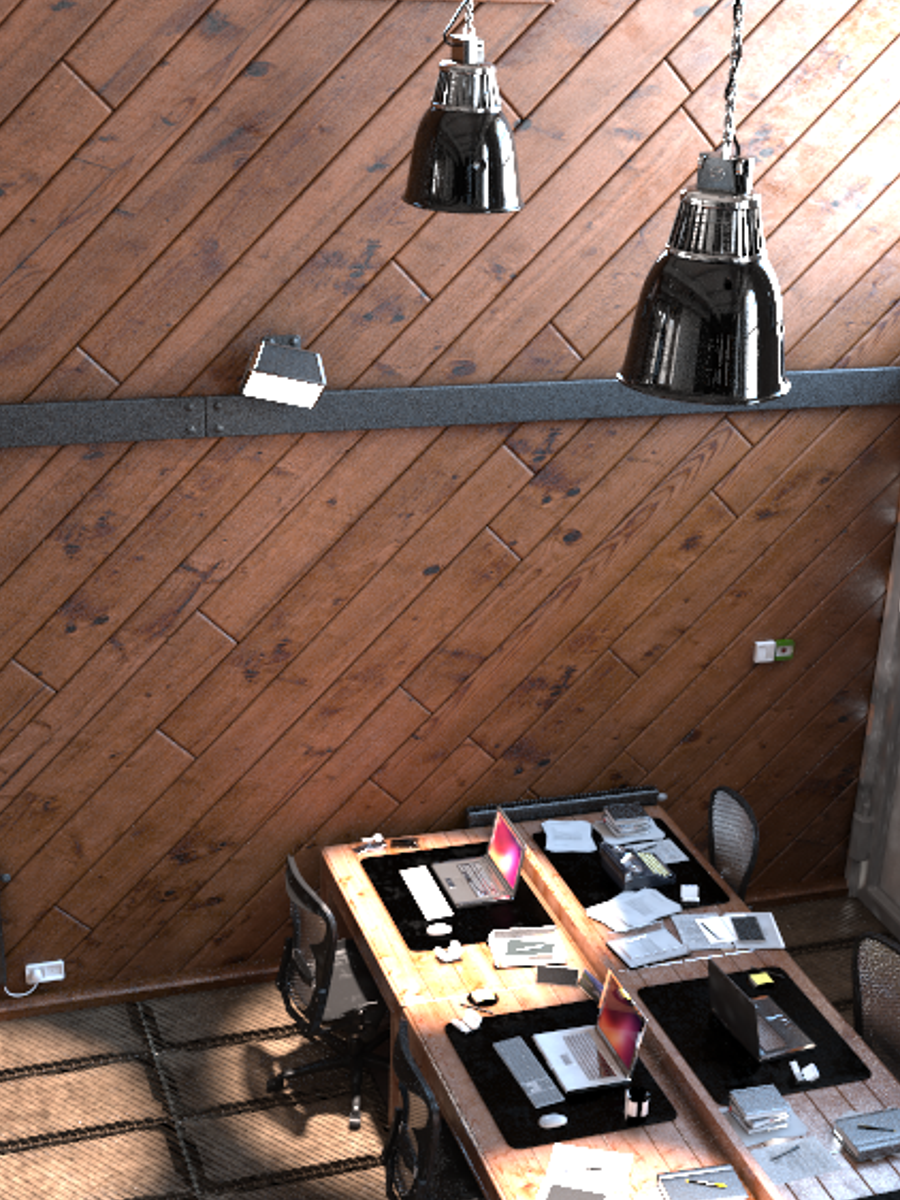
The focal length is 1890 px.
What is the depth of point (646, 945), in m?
8.213
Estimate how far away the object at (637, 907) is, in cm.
853.5
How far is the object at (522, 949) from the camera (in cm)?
816.0
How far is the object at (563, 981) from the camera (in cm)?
792.9
